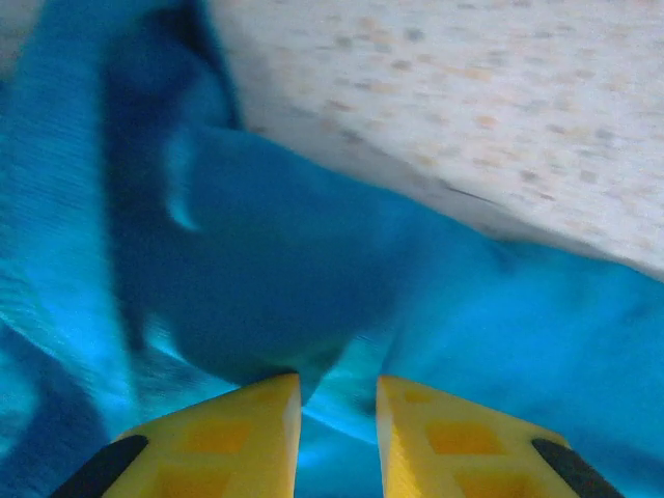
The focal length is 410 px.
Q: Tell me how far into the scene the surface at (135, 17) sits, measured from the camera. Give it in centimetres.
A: Depth: 7.0 cm.
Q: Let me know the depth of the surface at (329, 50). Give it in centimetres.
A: About 8.7 cm from the camera.
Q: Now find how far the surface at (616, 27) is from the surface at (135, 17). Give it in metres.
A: About 0.117 m.
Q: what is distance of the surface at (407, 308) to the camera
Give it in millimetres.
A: The depth is 103 mm.
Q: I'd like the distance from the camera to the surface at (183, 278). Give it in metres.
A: 0.083 m.
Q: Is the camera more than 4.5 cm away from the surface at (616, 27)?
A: yes
